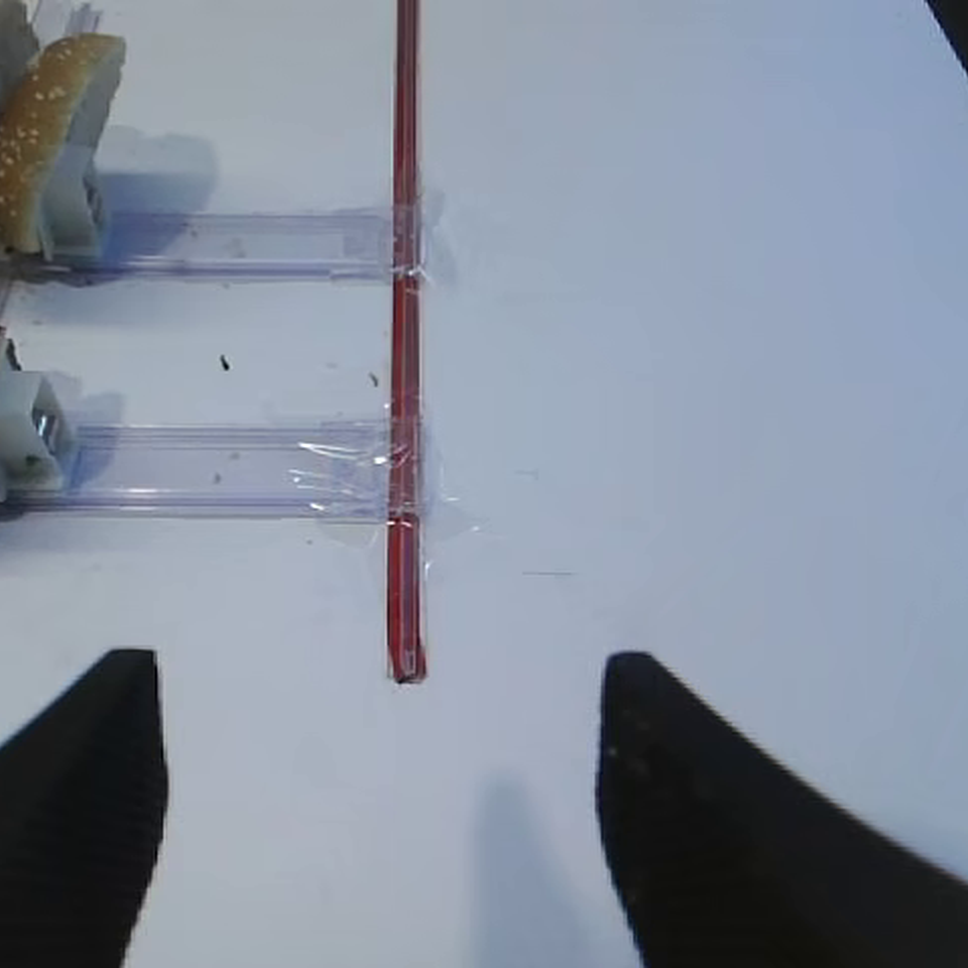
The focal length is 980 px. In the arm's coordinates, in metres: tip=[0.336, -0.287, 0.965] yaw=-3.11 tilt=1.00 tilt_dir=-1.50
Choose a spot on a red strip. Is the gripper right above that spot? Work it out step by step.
Red strip: at (406, 650)
Spot straight below the gripper: (412, 961)
Gap right in the picture ~ 0.000 m
Gap up in the picture ~ 0.086 m
Picture right, in the arm's axes = (cos(yaw), sin(yaw)) = (cos(-3.11), sin(-3.11)) = (-1.000, -0.032)
Picture up, in the arm's axes = (-sin(yaw), cos(yaw)) = (0.032, -1.000)
Move = gap right * picture right + gap up * picture up = 0.000 * (-1.000, -0.032) + 0.086 * (0.032, -1.000) = (0.003, -0.086) m
Goal = tip + move = (0.336, -0.287) + (0.003, -0.086) = (0.339, -0.373) m
Length of the move = sqrt(0.003**2 + (-0.086)**2) = 0.086 m
Lined up (within 0.02 m)? 0.086 >= 0.02, so no
